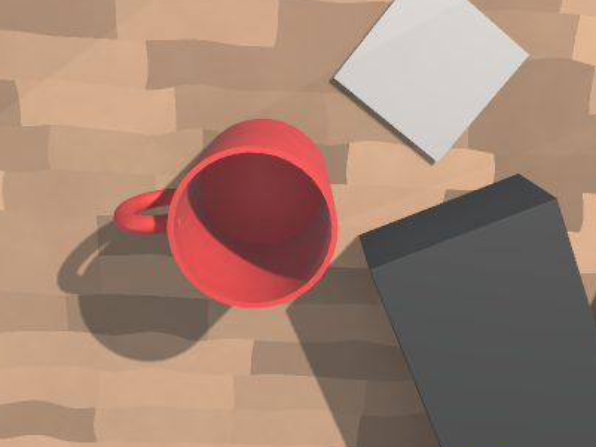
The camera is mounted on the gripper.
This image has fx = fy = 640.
Checking: how far is the point at (x=85, y=379) from the box at (x=503, y=337)? (in millimetres) 277
How far is the mug at (x=247, y=216) from where the picture was taken? (in millimetres) 409
what depth is the point at (x=69, y=204) at
(in millimetres) 411
Which is farther from the spot the photo was taken from, the box at (x=503, y=337) or the point at (x=274, y=309)? point at (x=274, y=309)
How far do you reckon the tile at (x=431, y=63) is from the mug at (x=247, y=216)? (in millimetres) 147
is the tile at (x=431, y=63) more distant from the lens than the point at (x=85, y=379) nope
